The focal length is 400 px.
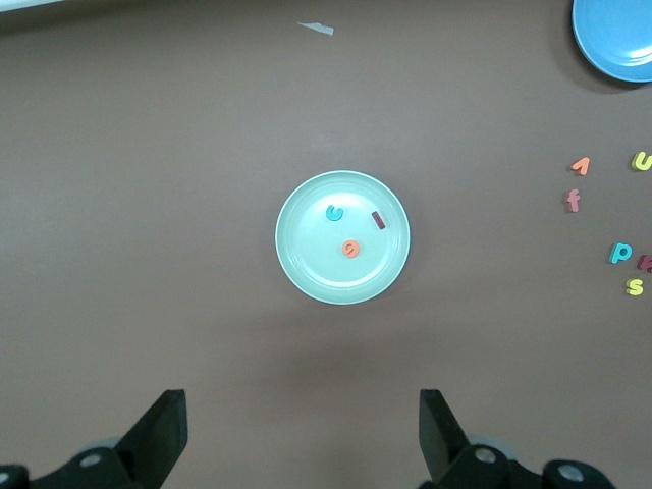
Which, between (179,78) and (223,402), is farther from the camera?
(223,402)

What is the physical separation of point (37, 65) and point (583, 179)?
0.844m

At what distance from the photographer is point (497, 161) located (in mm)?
587

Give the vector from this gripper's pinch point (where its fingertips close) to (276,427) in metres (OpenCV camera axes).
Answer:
(-0.075, 0.226, 0.471)

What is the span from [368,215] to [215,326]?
11.66 inches

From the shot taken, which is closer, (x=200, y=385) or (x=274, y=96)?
(x=274, y=96)

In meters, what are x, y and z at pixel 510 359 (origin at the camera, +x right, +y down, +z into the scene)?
(0.283, 0.172, 0.612)

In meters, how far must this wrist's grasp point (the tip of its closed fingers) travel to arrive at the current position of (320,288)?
0.433

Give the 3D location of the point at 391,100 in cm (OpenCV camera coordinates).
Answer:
(9.3, -22.0, 58.4)

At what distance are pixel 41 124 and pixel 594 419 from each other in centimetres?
97.8

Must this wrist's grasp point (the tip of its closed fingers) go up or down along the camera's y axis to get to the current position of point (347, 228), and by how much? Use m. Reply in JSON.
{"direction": "up", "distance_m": 0.093}

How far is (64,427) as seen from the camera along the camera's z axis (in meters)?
0.648

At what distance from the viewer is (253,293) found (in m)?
0.617

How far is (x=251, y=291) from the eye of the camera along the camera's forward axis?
617 millimetres

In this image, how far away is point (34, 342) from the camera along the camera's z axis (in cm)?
63.7

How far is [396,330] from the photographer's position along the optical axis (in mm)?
614

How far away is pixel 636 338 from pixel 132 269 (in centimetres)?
79.0

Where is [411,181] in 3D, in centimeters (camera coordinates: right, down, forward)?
(12.3, -10.1, 59.4)

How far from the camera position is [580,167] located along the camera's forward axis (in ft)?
1.899

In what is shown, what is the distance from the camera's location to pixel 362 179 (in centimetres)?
57.5

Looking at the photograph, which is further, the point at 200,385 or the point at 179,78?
the point at 200,385

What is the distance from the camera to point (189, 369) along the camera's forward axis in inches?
24.85

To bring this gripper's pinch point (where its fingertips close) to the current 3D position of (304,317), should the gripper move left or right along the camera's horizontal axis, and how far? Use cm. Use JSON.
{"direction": "left", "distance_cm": 2.9}

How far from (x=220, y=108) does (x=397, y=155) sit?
0.276 meters

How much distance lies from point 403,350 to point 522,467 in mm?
525
